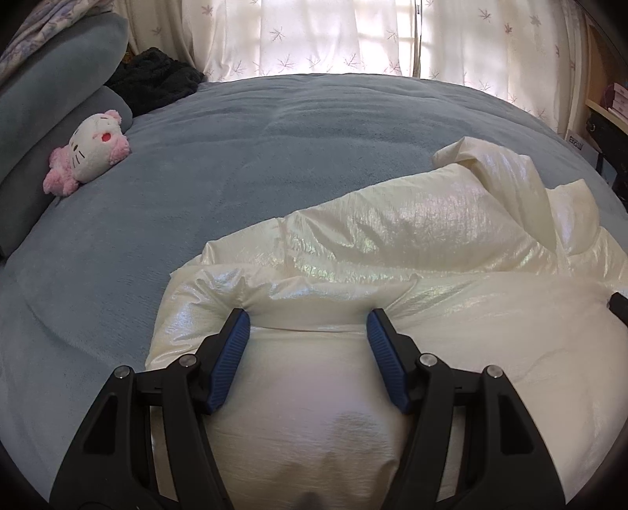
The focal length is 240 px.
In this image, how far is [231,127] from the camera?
378 millimetres

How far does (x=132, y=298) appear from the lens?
0.537 feet

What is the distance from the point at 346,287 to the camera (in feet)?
0.414

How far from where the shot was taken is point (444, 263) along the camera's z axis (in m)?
0.137

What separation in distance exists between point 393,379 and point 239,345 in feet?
0.220

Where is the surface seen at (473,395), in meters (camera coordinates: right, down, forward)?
(0.055, 0.049, 0.057)

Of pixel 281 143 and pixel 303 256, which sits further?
pixel 281 143

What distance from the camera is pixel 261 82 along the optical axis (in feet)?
2.292

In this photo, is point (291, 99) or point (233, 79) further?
point (233, 79)

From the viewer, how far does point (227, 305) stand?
0.396ft

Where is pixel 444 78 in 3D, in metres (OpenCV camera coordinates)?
(0.688, -0.886, 0.867)

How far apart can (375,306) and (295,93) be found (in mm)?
582

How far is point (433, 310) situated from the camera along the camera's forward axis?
0.126 meters

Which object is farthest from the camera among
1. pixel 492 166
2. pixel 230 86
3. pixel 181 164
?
pixel 230 86

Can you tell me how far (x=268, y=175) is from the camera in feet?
0.846

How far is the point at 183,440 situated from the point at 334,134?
0.359 meters

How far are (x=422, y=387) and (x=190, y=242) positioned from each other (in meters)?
0.206

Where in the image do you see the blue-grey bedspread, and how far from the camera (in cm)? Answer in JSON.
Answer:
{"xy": [274, 156], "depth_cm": 28.7}
